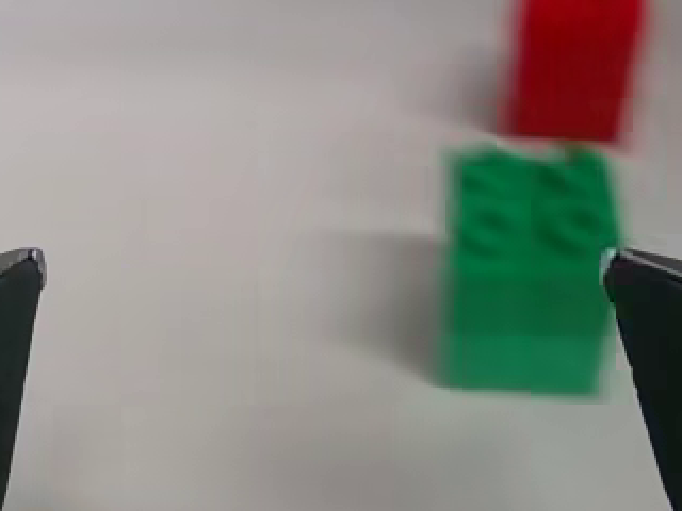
How far into the scene is the green cube @ (531, 269), counting from the camera?
A: 6 inches B: 3 inches
Answer: A: 6 inches
Where along the depth axis is the spot at (561, 328), counting from the camera?
A: 6 inches B: 49 inches C: 25 inches D: 12 inches
Answer: A: 6 inches
closest to cam between the spot at (565, 303) and the spot at (661, 426)?
A: the spot at (661, 426) B: the spot at (565, 303)
Answer: A: the spot at (661, 426)
How long would a straight line from the spot at (459, 116) to the spot at (561, 328) be?
A: 4 inches B: 2 inches
Answer: A: 4 inches
I want the depth gap: how far behind the spot at (356, 401) is the spot at (459, 116)?
A: 6 inches B: 3 inches
Answer: B: 3 inches
